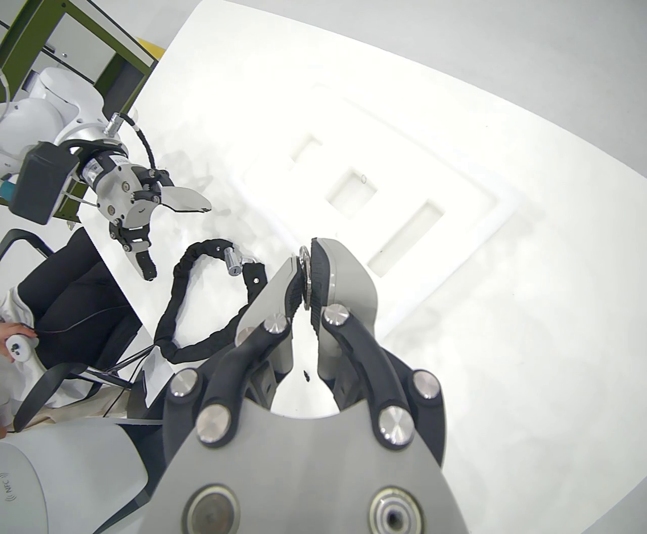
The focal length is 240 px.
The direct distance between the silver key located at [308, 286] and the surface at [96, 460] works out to 21.0 inches.
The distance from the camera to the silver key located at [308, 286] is 4.8 inches.
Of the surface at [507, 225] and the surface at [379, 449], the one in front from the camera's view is the surface at [379, 449].
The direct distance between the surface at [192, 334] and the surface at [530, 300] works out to 18.6 inches.
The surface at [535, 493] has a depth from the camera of 8.5 inches.
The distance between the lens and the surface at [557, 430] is 8.6 inches.
